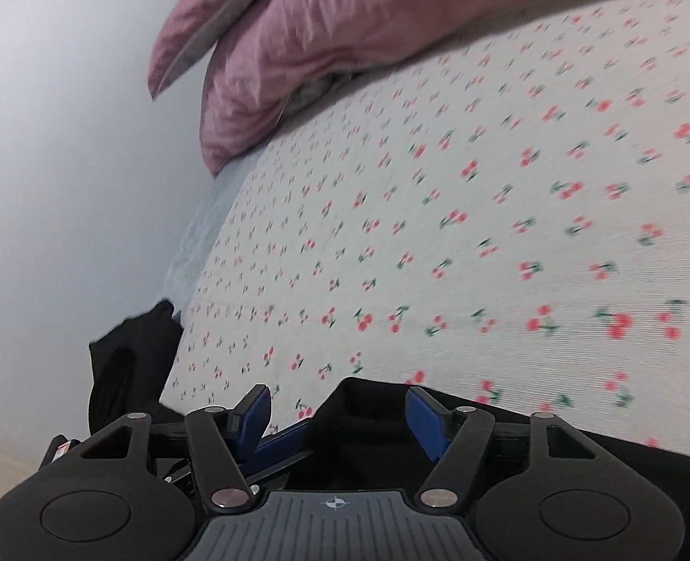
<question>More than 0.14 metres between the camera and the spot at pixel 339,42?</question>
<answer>yes</answer>
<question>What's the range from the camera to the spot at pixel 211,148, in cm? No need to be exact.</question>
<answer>approximately 61 centimetres</answer>
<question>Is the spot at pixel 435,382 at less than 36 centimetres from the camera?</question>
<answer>yes</answer>
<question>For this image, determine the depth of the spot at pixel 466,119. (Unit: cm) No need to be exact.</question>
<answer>approximately 23 centimetres</answer>
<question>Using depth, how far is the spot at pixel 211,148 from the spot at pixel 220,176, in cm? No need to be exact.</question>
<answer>approximately 7 centimetres</answer>
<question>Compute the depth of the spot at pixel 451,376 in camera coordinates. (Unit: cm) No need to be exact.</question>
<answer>approximately 16 centimetres</answer>
